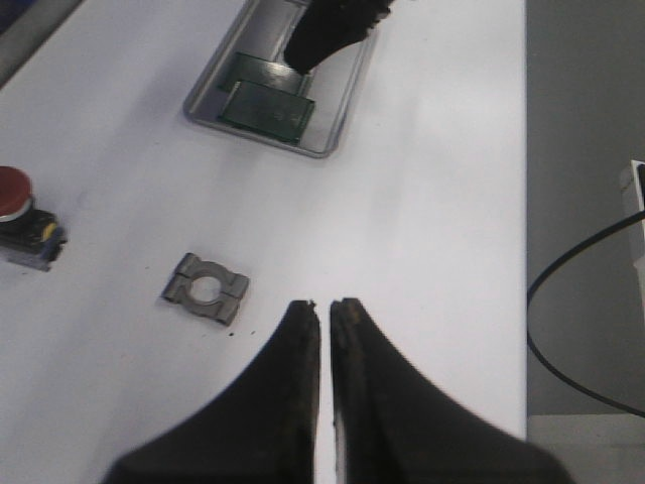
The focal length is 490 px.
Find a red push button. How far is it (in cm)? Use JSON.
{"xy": [14, 182], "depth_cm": 31.0}
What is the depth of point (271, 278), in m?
0.381
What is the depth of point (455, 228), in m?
0.431
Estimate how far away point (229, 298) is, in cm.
35.4
